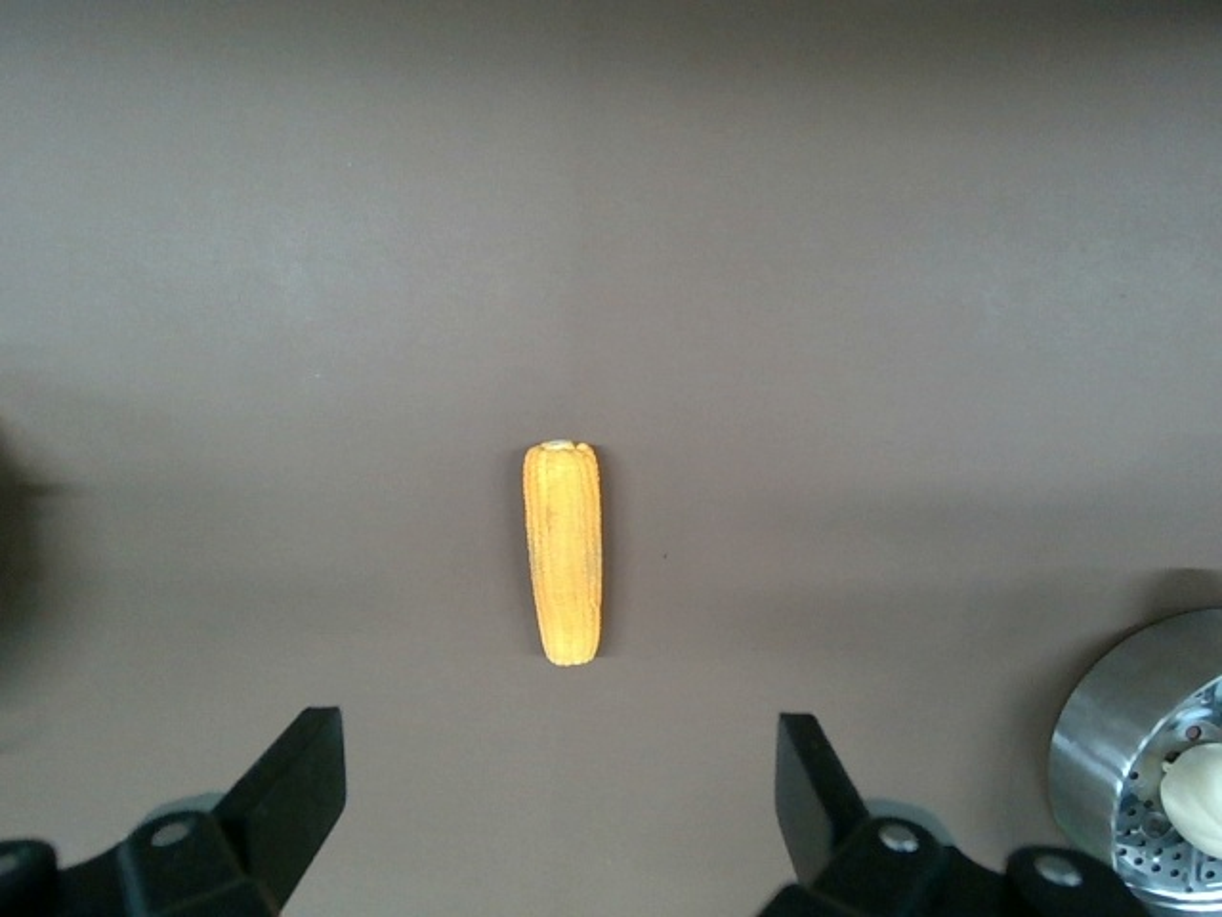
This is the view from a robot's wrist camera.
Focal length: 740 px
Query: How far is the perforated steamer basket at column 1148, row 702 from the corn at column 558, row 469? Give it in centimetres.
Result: 41cm
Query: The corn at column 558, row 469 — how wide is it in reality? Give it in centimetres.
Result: 5cm
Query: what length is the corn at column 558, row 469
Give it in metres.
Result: 0.16m
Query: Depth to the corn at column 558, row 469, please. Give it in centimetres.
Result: 48cm
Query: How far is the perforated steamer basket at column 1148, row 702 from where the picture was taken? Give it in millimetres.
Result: 474mm
